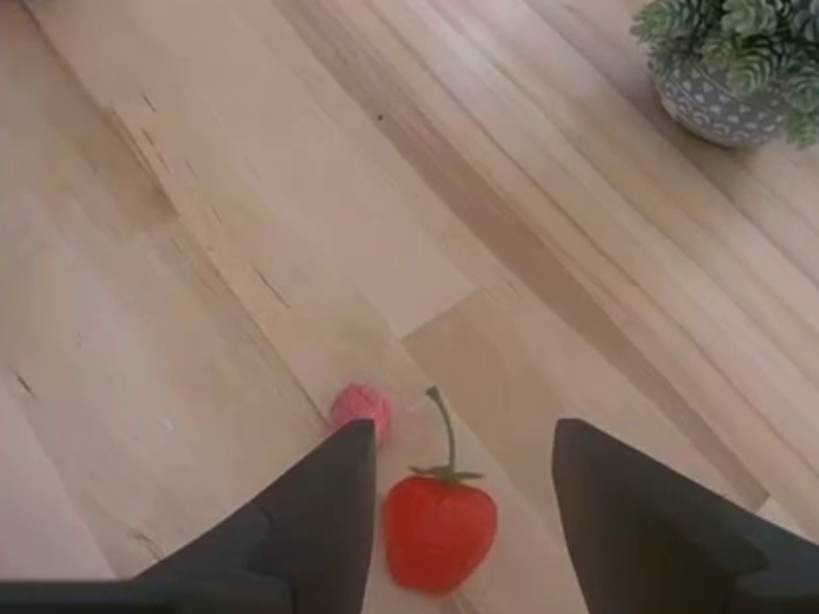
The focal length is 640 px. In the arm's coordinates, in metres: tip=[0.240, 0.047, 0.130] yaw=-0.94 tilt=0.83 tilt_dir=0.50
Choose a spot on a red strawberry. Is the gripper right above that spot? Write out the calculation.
Red strawberry: at (439, 530)
Spot straight below the gripper: (391, 544)
Offset right in the picture ≈ 0.015 m
Offset up in the picture ≈ 0.004 m
Picture right, in the arm's axes = (cos(yaw), sin(yaw)) = (cos(-0.94), sin(-0.94)) = (0.590, -0.808)
Picture up, in the arm's axes = (-sin(yaw), cos(yaw)) = (0.808, 0.590)
Move = offset right × picture right + offset up × picture up = 0.015 × (0.590, -0.808) + 0.004 × (0.808, 0.590) = (0.012, -0.010) m
Goal = tip + move = (0.240, 0.047) + (0.012, -0.010) = (0.252, 0.037) m
Length of the move = √(0.012² + (-0.010)²) = 0.016 m
Lined up (within 0.02 m)? 0.016 < 0.02, so yes
